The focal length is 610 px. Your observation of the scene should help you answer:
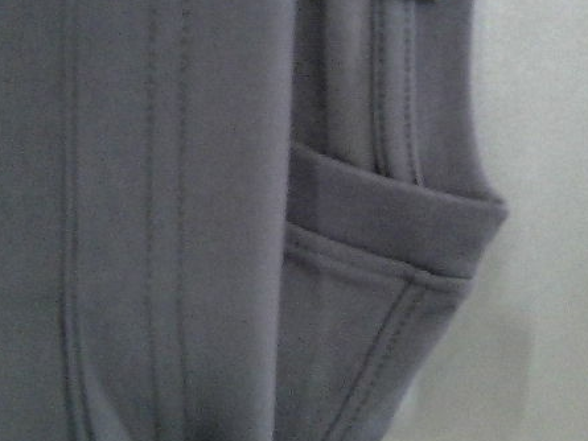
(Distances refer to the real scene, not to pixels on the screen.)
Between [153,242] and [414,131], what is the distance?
2.40 inches

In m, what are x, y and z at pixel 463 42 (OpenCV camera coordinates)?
(0.038, -0.039, 0.134)

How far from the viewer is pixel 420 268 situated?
0.14m

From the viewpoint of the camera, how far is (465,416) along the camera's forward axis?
152 mm

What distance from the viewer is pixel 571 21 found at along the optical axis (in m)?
0.14

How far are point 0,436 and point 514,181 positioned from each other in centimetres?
12.8

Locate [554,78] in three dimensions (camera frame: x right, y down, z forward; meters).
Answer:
(0.061, -0.033, 0.141)

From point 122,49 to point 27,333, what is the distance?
2.46 inches

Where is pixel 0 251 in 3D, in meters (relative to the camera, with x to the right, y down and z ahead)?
(-0.060, 0.006, 0.127)

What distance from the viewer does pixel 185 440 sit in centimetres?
13.5

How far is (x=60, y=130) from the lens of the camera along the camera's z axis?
12.5cm

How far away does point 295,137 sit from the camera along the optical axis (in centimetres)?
13.3

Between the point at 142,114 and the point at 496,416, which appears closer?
the point at 142,114

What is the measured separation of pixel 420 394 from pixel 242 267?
0.06 meters

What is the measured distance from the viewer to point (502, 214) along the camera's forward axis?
0.456 ft

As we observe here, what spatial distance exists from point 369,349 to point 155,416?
0.05m

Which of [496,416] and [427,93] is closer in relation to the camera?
[427,93]

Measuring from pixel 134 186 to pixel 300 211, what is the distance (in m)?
0.04

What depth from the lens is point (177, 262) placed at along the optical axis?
0.13m

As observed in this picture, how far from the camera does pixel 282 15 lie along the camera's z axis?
0.12 m

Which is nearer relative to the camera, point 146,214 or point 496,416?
point 146,214
